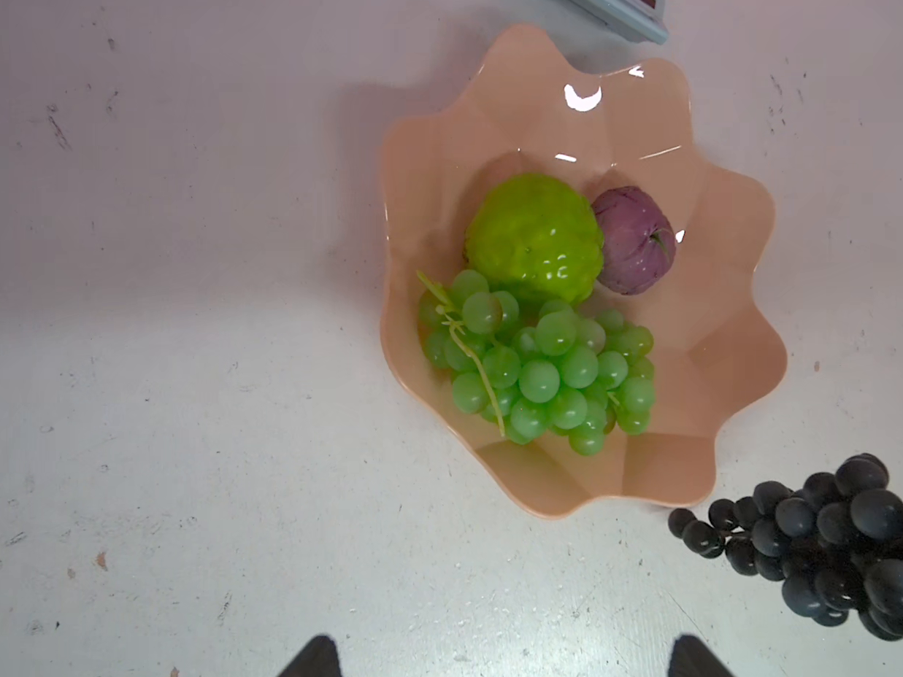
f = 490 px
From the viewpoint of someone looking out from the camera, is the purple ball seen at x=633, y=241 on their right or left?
Right
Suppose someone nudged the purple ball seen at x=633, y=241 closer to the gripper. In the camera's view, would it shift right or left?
Left
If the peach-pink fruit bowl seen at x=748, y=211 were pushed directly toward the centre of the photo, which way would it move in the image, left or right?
Left
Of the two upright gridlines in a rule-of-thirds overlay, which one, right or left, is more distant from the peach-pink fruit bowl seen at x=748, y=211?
Left
